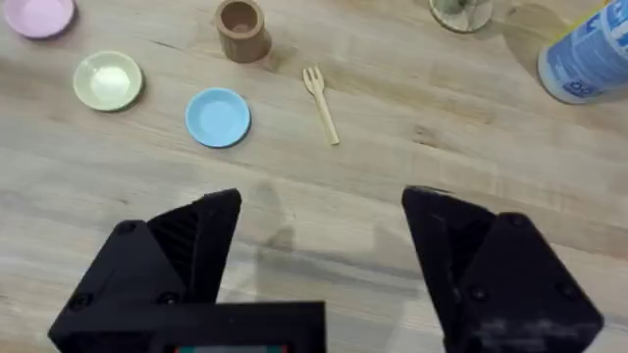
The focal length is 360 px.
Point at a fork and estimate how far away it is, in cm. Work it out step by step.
Location: (312, 76)
Edges: (309, 68), (339, 142)
Span in pixels = √((339 − 309)² + (142 − 68)²) = 80 px
Physical span ≈ 11.2 cm
Distance from the camera = focal length × physical span ÷ span in pixels = 360 × 11.2 ÷ 80 = 50.4 cm
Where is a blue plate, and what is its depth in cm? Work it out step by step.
Location: (217, 112)
Edges: (185, 118), (249, 118)
Span in pixels = 249 − 185 = 64 px
Physical span ≈ 7.8 cm
Distance from the camera = focal length × physical span ÷ span in pixels = 360 × 7.8 ÷ 64 = 43.9 cm
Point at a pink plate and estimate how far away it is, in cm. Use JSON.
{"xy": [37, 18], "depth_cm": 45.4}
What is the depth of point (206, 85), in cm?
46.9
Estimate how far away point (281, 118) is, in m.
0.472
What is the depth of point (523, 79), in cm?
53.6
